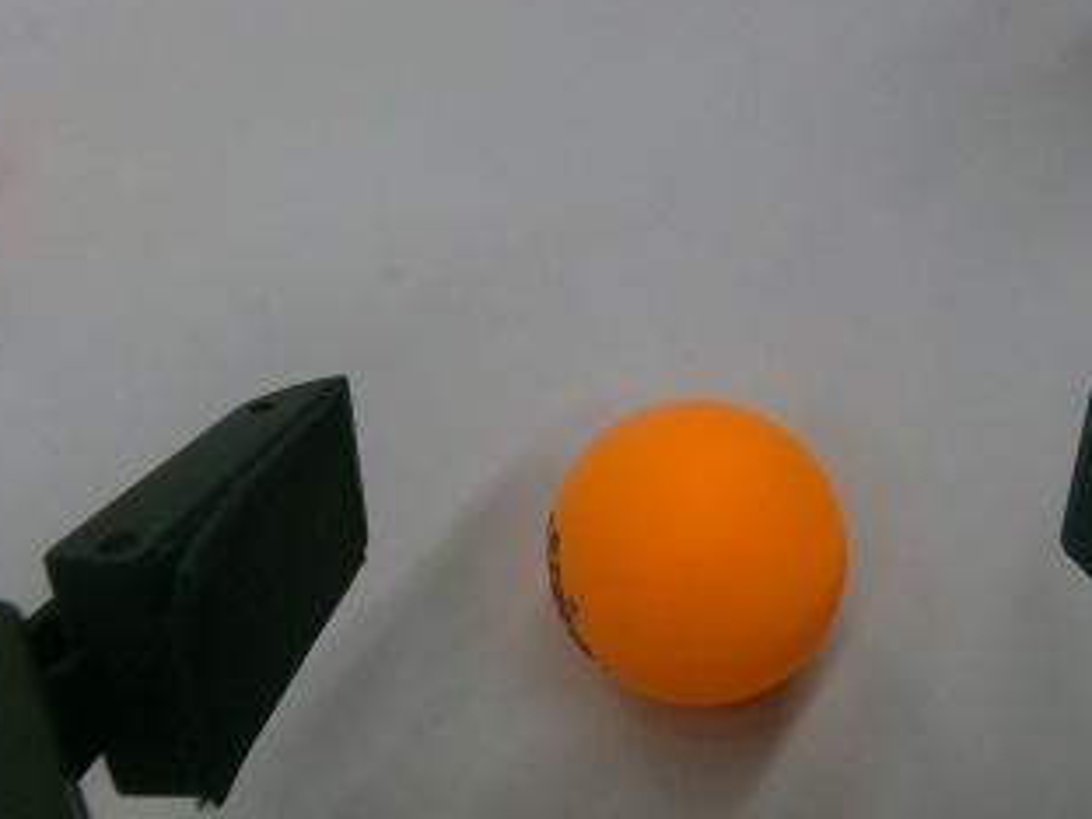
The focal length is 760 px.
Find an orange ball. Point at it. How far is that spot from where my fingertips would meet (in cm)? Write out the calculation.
Where the fingertips would meet: pixel (701, 412), depth: about 11.2 cm
Orange ball: pixel (698, 519), depth: about 8.8 cm
Forward = object depth - fingertip depth = 8.8 - 11.2 = -2.4 cm
Right of the fingertips: about -0.2 cm
Down from the fingertips: about 1.2 cm
Distance = sqrt(forward^2 + right^2 + down^2) = sqrt((-2.4)^2 + (-0.2)^2 + 1.2^2) = 2.7 cm
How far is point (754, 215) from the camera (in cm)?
17.5
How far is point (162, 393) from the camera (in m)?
0.130
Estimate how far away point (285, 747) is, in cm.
10.2
